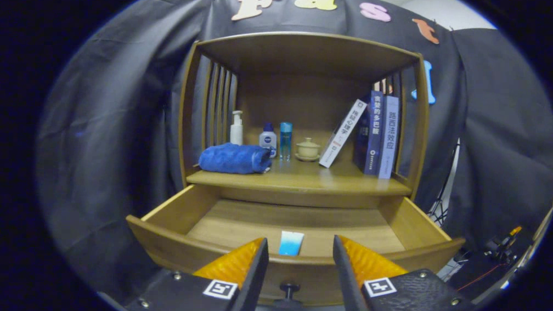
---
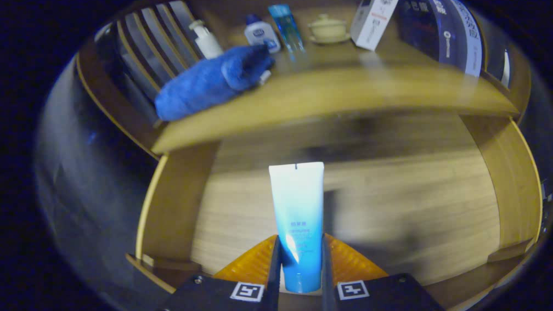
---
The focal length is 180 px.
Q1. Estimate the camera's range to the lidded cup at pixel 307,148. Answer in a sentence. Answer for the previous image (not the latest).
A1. It's roughly 57.3 centimeters from the lens.

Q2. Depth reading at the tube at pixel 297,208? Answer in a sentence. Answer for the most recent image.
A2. The tube at pixel 297,208 sits about 11.8 centimeters away.

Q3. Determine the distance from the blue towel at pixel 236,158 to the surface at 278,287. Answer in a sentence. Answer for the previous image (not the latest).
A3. My estimate is 31.7 centimeters.

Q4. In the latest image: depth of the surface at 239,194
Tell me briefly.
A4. About 27.4 centimeters from the camera.

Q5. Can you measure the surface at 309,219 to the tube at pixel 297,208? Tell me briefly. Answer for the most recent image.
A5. About 1.3 centimeters.

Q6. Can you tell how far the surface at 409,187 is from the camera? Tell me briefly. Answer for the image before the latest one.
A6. Depth: 32.3 centimeters.

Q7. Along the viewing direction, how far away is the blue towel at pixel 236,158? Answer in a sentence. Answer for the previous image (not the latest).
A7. It's 41.1 centimeters away.

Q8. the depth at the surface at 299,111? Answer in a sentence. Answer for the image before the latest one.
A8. That's 65.4 centimeters.

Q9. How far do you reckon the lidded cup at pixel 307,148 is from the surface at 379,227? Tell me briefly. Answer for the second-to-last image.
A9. Around 34.8 centimeters.

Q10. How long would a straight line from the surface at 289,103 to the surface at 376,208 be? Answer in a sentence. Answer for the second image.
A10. They're about 18.0 centimeters apart.

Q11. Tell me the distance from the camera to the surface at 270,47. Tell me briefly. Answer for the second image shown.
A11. 31.9 centimeters, roughly.

